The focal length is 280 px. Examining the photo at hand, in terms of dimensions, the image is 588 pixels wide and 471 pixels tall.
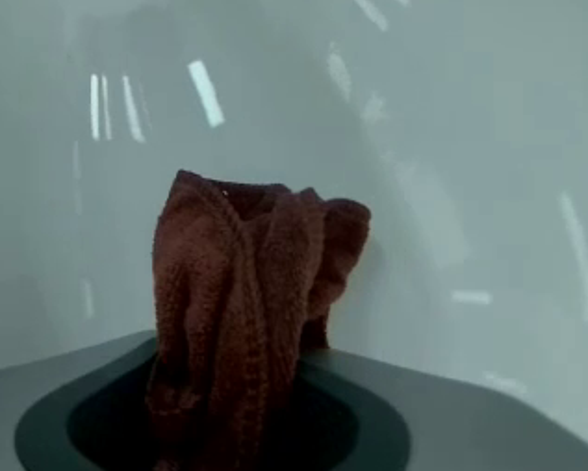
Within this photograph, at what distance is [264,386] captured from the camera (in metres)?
0.07

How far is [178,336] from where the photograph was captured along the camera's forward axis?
78 mm

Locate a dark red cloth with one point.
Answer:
[249, 266]

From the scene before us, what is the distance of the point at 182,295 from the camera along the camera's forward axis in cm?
7.8

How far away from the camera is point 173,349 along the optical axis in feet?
0.26

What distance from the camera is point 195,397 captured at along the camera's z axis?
0.07 meters

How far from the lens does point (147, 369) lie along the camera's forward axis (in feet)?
0.25
